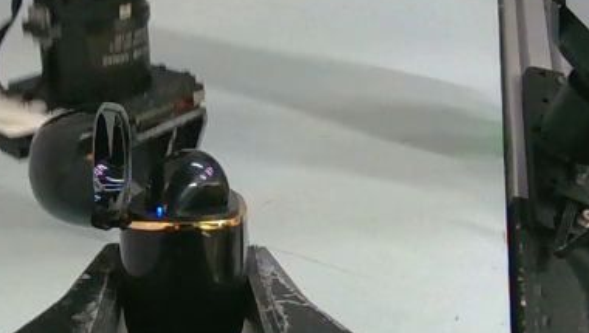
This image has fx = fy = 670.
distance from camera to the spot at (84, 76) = 32 cm
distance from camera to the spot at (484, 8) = 73 cm
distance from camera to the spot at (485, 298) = 46 cm
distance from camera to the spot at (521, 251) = 49 cm
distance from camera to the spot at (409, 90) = 61 cm
